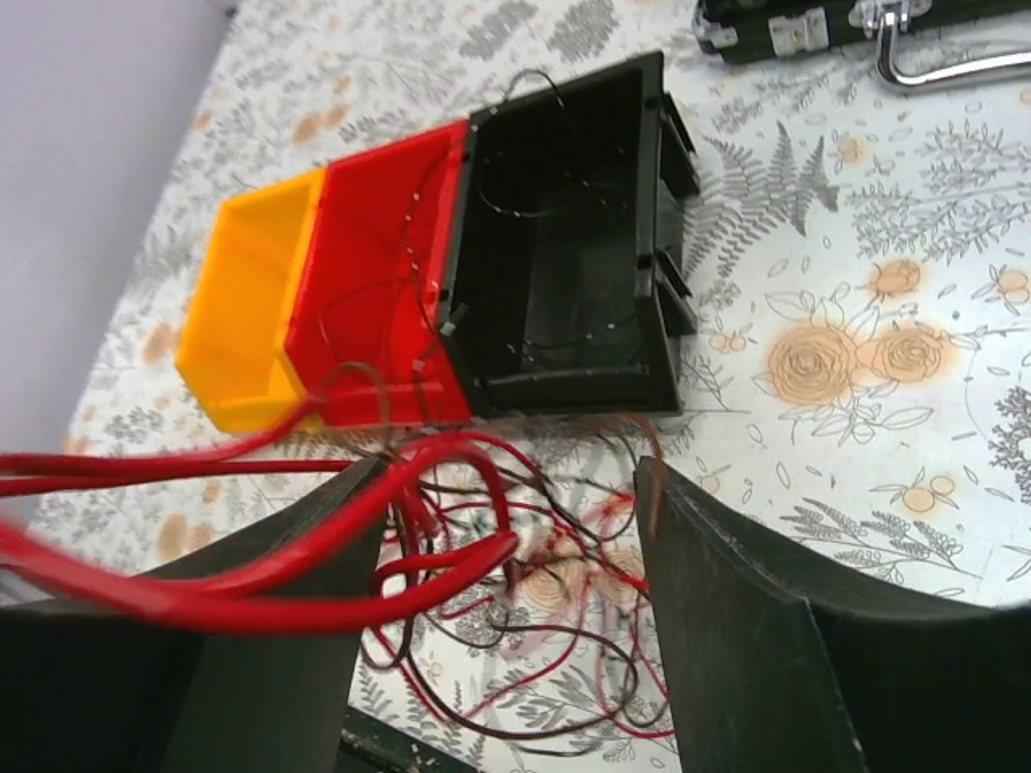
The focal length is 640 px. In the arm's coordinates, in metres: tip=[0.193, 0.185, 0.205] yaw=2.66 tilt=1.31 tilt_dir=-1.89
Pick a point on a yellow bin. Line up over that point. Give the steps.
Yellow bin: at (234, 366)
Spot straight below the gripper: (720, 567)
Offset right in the picture ≈ -0.343 m
Offset up in the picture ≈ 0.169 m
Picture right, in the arm's axes = (cos(yaw), sin(yaw)) = (cos(2.66), sin(2.66)) = (-0.886, 0.463)
Picture up, in the arm's axes = (-sin(yaw), cos(yaw)) = (-0.463, -0.886)
Move = offset right × picture right + offset up × picture up = -0.343 × (-0.886, 0.463) + 0.169 × (-0.463, -0.886) = (0.226, -0.309) m
Target = tip + move = (0.193, 0.185) + (0.226, -0.309) = (0.419, -0.124) m
Length of the move = √(0.226² + (-0.309)²) = 0.383 m
Already lined up (within 0.02 m)? 0.383 ≥ 0.02, so no
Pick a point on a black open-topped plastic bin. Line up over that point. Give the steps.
Black open-topped plastic bin: at (567, 314)
Spot straight below the gripper: (720, 567)
Offset right in the picture ≈ -0.071 m
Offset up in the picture ≈ 0.153 m
Picture right, in the arm's axes = (cos(yaw), sin(yaw)) = (cos(2.66), sin(2.66)) = (-0.886, 0.463)
Picture up, in the arm's axes = (-sin(yaw), cos(yaw)) = (-0.463, -0.886)
Move = offset right × picture right + offset up × picture up = -0.071 × (-0.886, 0.463) + 0.153 × (-0.463, -0.886) = (-0.008, -0.168) m
Target = tip + move = (0.193, 0.185) + (-0.008, -0.168) = (0.185, 0.017) m
Length of the move = √((-0.008)² + (-0.168)²) = 0.168 m
Already lined up (within 0.02 m)? 0.168 ≥ 0.02, so no
